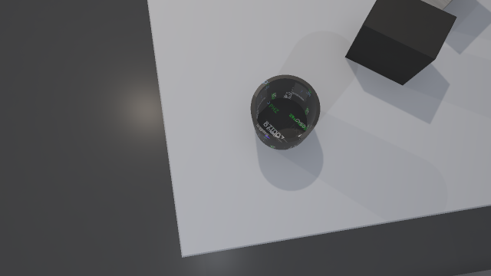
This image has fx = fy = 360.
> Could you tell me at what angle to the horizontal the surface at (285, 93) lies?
Around 88°
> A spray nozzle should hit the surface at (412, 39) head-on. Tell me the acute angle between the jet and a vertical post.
Around 0°
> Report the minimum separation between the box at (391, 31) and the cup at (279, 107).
Around 8.2 cm
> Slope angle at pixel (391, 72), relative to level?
Around 90°
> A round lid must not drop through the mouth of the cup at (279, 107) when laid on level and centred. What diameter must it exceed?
Around 6.6 cm
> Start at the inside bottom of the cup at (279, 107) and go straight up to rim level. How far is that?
Around 7.4 cm
